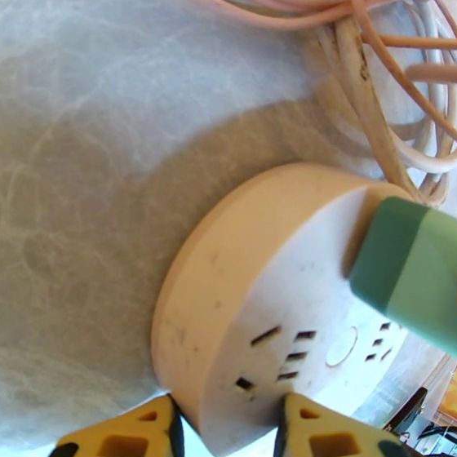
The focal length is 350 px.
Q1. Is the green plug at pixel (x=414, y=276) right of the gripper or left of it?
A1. right

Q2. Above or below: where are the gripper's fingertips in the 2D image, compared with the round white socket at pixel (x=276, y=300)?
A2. below

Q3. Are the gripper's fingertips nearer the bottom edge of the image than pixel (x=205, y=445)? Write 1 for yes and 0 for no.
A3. 0

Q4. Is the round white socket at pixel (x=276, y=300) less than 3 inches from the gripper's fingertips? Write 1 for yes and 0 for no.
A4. 1

